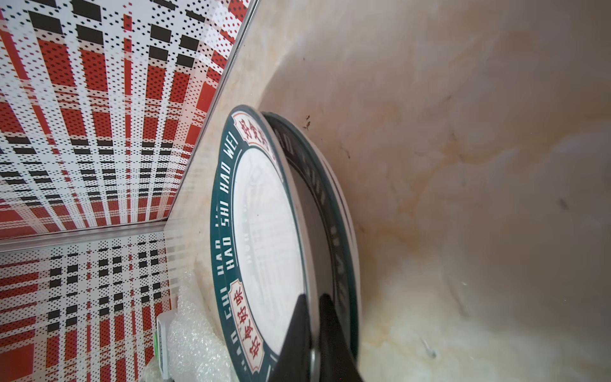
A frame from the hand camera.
Input: Find the depth of the spot at pixel (98,296). Roughly is fine. Reply in plain English.
Output: The distance from the camera to the spot at pixel (98,296) is 0.67m.
Input: Find the depth of the spot at pixel (274,43). Roughly is fine. Reply in plain English.
Output: The distance from the camera to the spot at pixel (274,43) is 0.20m.
Input: Find the depth of the spot at pixel (453,351). Roughly is fine. Reply in plain English.
Output: The distance from the camera to the spot at pixel (453,351) is 0.09m.
Input: Find the depth of the spot at pixel (273,71). Roughly is fine. Reply in plain English.
Output: The distance from the camera to the spot at pixel (273,71) is 0.20m.
Input: Find the depth of the spot at pixel (143,32). Roughly is fine. Reply in plain English.
Output: The distance from the camera to the spot at pixel (143,32) is 0.27m.
